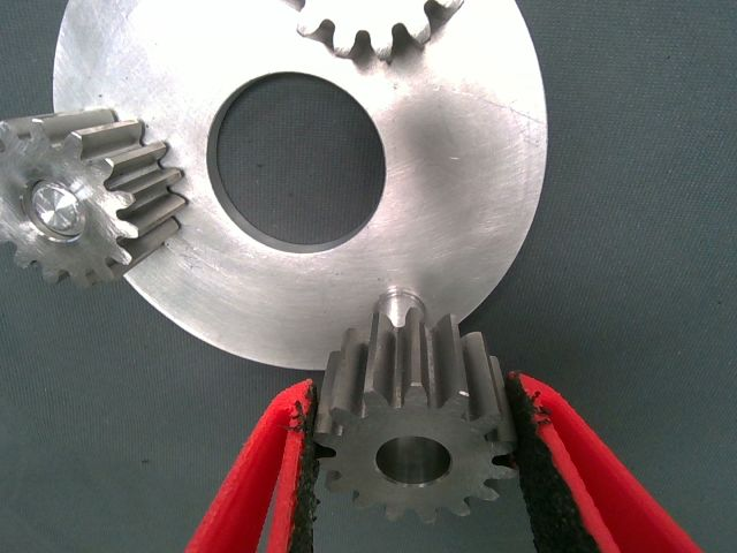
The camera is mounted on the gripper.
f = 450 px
viewer distance to point (401, 318):
0.122 meters
the small silvery metal spur gear seen at (411, 429) depth from viewpoint:
0.083 meters
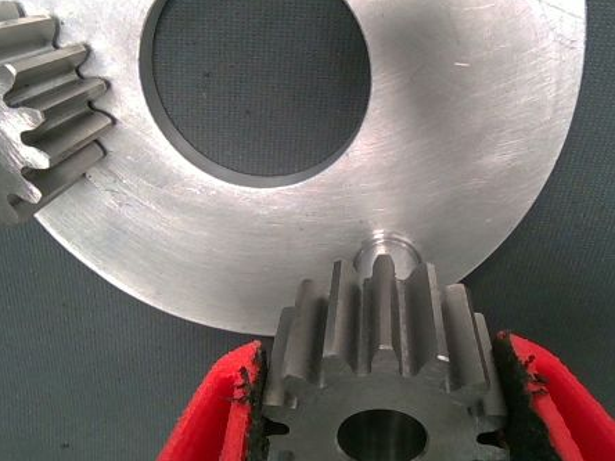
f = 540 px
viewer distance to the shiny silver disc seen at (481, 67):
0.102 meters
point (388, 172) depth from viewpoint:
0.115 meters
